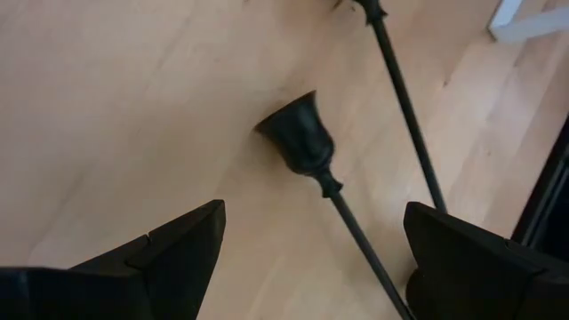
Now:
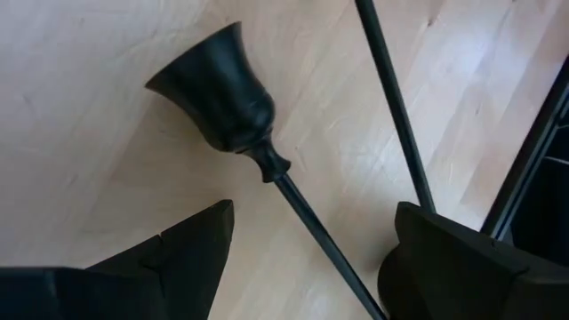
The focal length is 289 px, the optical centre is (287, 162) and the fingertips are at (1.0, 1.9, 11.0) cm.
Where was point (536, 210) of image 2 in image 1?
[555, 247]
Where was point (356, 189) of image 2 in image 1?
[388, 214]
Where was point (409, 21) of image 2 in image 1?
[429, 85]
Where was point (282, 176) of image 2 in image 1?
[336, 194]
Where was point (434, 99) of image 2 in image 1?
[451, 142]
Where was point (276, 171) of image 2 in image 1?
[332, 190]
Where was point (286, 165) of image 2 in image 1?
[339, 187]
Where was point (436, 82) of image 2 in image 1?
[452, 129]
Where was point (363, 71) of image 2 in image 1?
[393, 120]
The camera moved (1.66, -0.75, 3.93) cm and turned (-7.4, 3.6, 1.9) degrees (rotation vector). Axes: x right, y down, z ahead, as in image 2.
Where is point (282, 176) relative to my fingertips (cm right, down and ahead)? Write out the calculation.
Same point in image 1: (336, 194)
Lens distortion: small
With the camera's turn undone = (336, 194) rotated by (7.4, -3.6, -1.9) degrees = (318, 155)
Disparity in x = 318 - 282 = 36 px
Pixels from centre = 318 - 287 = 31 px
Depth = (focal length × move right - pixels from centre × move ahead) / disparity = (289 × 1.66 - 31 × 3.93) / 36 = (479.74 - 121.83) / 36 = 357.91 / 36 = 9.9 cm
Right of the camera = (x - centre x) × depth / focal length = (282 - 287) × 9.9 / 289 = -0.2 cm
Down from the camera = (y - centre y) × depth / focal length = (176 - 162) × 9.9 / 289 = 0.5 cm
Offset = (right, down, depth) - fingertips = (-0.2, 0.5, 9.9) - (1.0, 1.9, 11.0) = (-1.2, -1.4, -1.1) cm
Is that point where the fingertips would close? maybe
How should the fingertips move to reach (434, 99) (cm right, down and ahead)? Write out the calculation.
Same point in image 1: (451, 142)
Lens distortion: small
With the camera's turn undone = (451, 142) rotated by (7.4, -3.6, -1.9) degrees = (429, 100)
Disparity in x = 429 - 434 = -5 px, too small to triangulate
Depth ≈ 16.3 cm
Right of the camera = (x - centre x) × depth / focal length = (434 - 287) × 16.3 / 289 = 8.3 cm
Down from the camera = (y - centre y) × depth / focal length = (99 - 162) × 16.3 / 289 = -3.6 cm
Offset = (right, down, depth) - fingertips = (8.3, -3.6, 16.3) - (1.0, 1.9, 11.0) = (7.3, -5.5, 5.3) cm
Is that point where the fingertips would close? no
